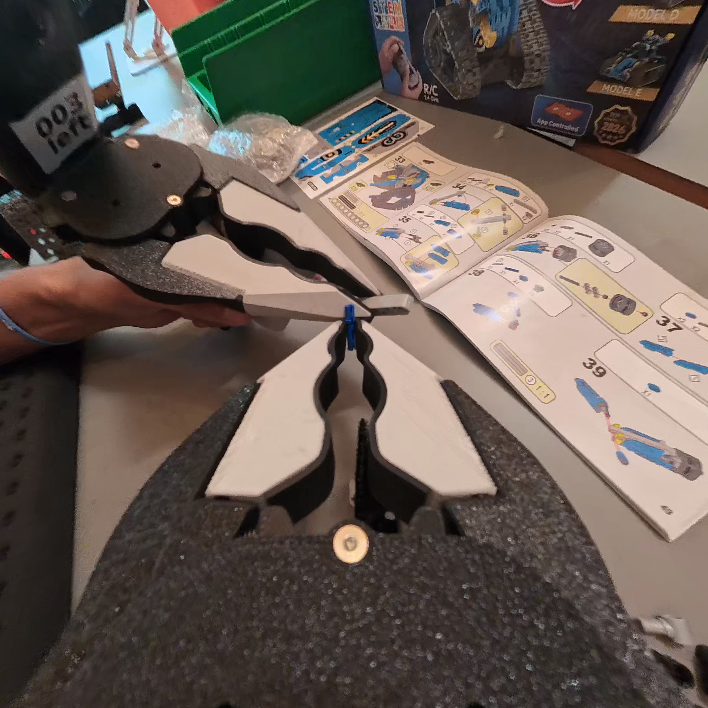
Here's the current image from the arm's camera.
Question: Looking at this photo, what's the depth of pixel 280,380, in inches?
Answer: roughly 3.8 in

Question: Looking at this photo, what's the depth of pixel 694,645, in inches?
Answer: roughly 4.8 in

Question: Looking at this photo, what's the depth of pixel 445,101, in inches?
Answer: roughly 13.8 in

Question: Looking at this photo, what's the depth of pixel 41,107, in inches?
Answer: roughly 4.6 in

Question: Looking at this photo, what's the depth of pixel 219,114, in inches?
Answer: roughly 14.5 in

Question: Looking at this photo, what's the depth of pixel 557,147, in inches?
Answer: roughly 11.0 in

